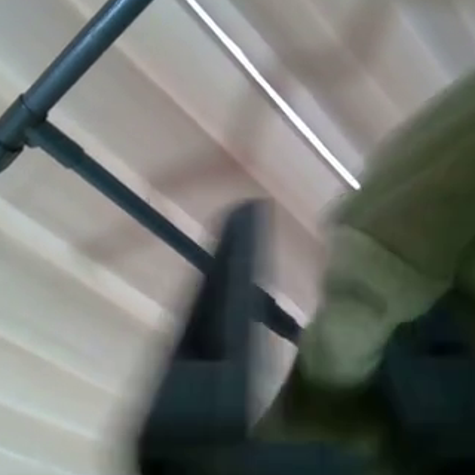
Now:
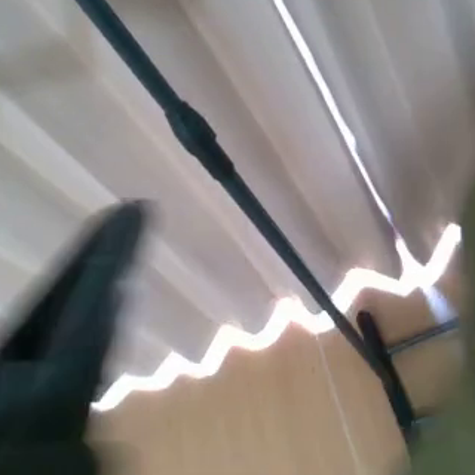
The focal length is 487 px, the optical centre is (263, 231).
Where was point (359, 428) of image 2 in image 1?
out of view
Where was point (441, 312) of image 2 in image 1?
out of view
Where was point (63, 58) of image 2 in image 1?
[147, 230]
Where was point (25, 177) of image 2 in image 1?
[126, 325]
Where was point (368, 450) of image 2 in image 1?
out of view
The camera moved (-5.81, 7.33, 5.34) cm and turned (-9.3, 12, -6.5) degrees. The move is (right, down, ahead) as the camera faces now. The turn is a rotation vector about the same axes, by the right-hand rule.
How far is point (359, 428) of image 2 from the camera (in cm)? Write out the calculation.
In image 1: out of view, so can't triangulate
Estimated depth ≈ 101.7 cm
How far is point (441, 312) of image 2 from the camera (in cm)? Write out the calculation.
In image 1: out of view, so can't triangulate
Estimated depth ≈ 108.1 cm
